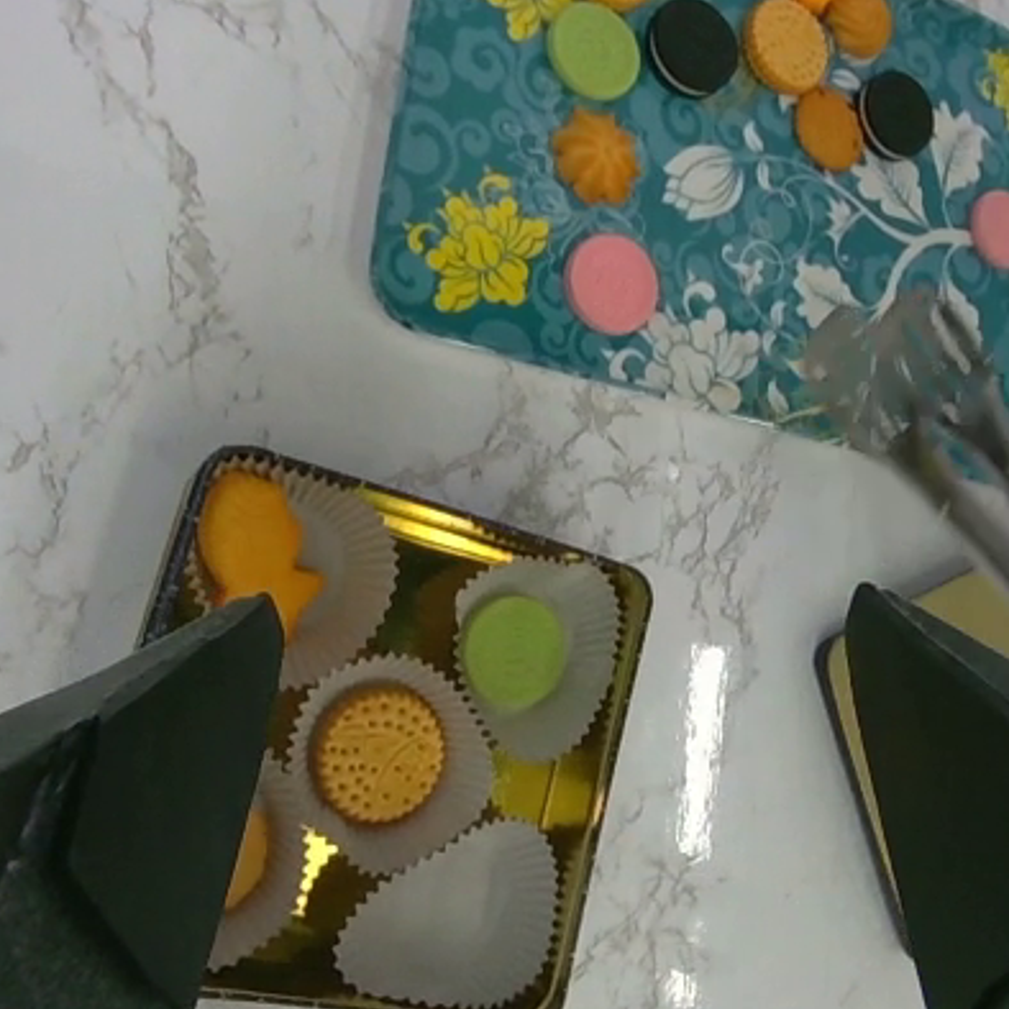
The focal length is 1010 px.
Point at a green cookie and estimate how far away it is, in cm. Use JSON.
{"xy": [516, 646], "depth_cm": 39.9}
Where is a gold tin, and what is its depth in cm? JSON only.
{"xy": [585, 820], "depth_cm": 37.6}
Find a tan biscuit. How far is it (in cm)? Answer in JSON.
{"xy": [377, 754], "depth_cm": 36.7}
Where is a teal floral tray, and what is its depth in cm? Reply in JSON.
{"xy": [759, 254], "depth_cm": 48.4}
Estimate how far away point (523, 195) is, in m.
0.430
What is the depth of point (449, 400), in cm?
41.1
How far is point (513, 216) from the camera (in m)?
0.427
